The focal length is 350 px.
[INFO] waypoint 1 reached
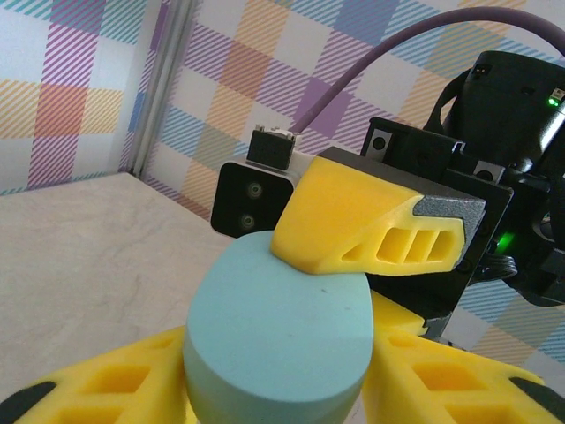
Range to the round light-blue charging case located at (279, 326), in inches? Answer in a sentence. That's 2.7 inches.
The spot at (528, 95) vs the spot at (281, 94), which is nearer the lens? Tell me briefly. Going with the spot at (528, 95).
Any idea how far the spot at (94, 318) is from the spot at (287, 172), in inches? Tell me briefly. ~13.2 inches
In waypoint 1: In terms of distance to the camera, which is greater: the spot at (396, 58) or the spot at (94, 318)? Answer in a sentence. It's the spot at (396, 58).
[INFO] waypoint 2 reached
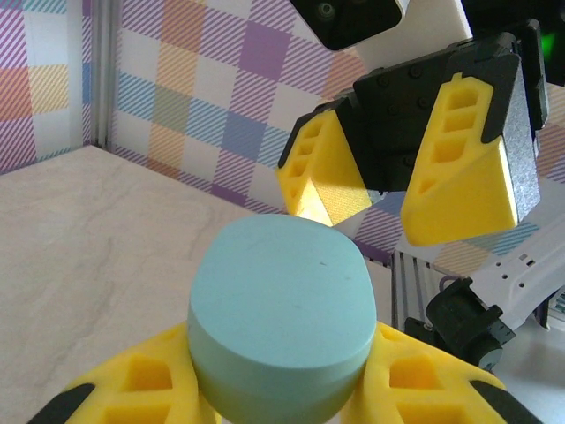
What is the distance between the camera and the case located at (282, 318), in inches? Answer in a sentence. It's 2.5 inches away.
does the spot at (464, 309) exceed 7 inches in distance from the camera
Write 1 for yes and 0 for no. 1
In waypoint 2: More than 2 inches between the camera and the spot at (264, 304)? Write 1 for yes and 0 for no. 1
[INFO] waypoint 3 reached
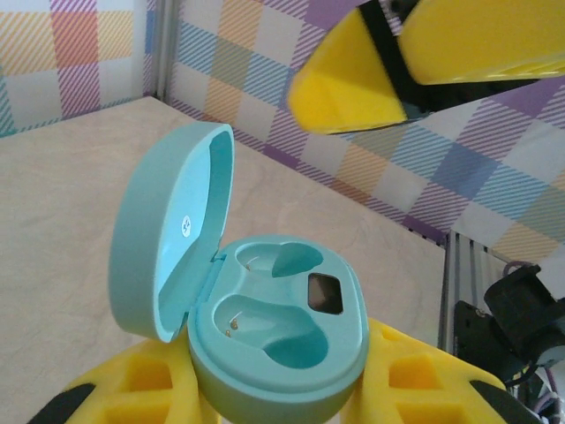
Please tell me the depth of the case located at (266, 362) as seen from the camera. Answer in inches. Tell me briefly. 2.4 inches or so.
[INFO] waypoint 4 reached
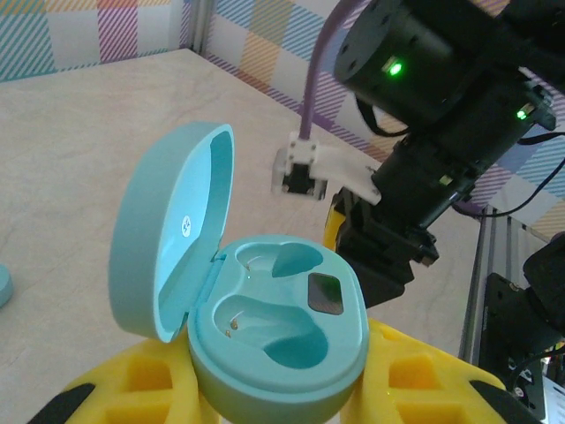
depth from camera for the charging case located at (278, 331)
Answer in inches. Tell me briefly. Approximately 3.0 inches.
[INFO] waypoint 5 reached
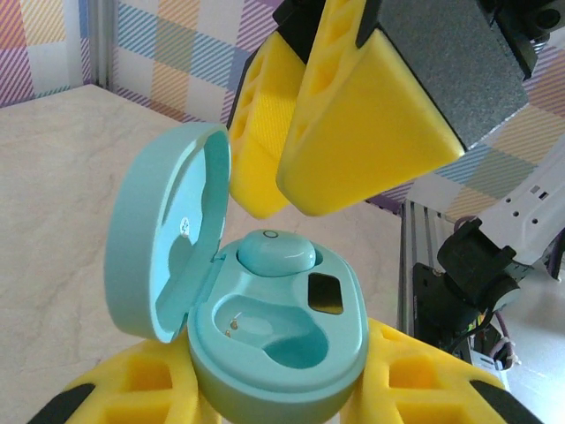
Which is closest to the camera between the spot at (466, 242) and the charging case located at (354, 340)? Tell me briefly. Closer: the charging case located at (354, 340)
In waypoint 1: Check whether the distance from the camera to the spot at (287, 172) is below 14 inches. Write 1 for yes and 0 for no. 1
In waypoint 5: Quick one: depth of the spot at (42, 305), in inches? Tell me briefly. Approximately 13.2 inches.
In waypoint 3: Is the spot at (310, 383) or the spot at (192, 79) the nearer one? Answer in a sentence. The spot at (310, 383) is the nearer one.
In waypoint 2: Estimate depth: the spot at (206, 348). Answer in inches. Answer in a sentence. The camera is 2.4 inches from the spot at (206, 348).
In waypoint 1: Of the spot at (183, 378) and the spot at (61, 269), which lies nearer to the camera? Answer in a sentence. That would be the spot at (183, 378).
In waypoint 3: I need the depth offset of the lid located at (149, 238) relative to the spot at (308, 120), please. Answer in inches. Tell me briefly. Estimated -3.6 inches.
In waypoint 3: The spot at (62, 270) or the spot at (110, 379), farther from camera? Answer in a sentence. The spot at (62, 270) is the more distant one.
